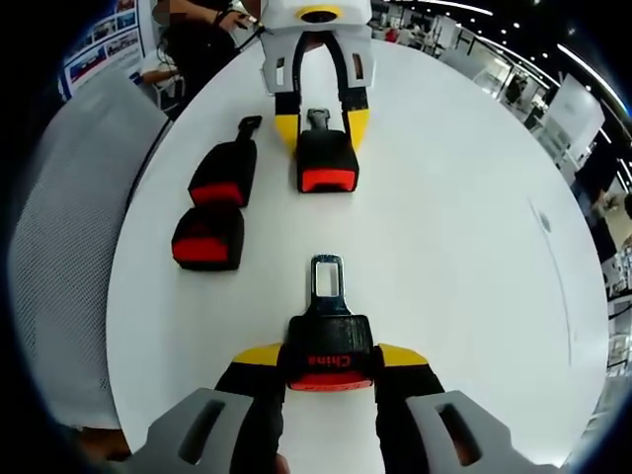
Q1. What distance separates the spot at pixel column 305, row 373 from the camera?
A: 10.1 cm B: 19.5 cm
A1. A

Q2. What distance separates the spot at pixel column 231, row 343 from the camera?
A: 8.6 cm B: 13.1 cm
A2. B

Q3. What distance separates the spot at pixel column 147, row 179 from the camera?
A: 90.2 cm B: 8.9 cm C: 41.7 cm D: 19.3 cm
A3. D

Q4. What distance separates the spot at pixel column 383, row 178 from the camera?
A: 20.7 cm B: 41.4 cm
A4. A

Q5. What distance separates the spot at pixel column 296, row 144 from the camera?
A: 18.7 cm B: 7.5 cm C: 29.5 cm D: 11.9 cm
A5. A

